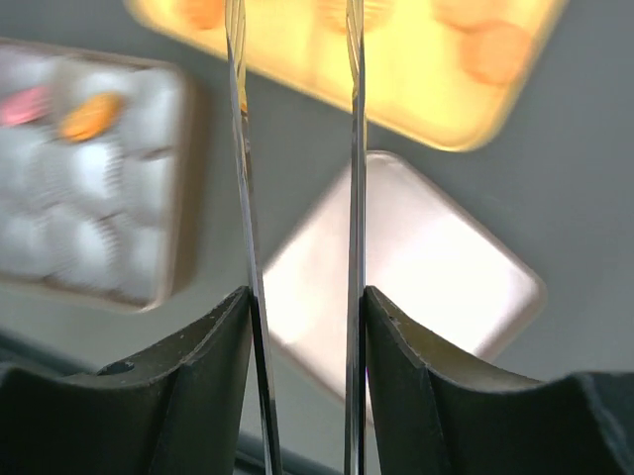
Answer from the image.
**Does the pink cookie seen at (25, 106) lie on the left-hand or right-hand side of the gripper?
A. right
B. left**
B

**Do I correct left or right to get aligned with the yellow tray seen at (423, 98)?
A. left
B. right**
B

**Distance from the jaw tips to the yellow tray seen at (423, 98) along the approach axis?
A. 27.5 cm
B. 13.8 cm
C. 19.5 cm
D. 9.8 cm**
C

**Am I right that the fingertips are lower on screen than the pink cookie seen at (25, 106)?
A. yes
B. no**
A

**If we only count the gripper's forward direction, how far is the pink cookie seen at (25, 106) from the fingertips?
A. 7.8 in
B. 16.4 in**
A

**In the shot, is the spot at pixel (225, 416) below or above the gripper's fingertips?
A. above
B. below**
B

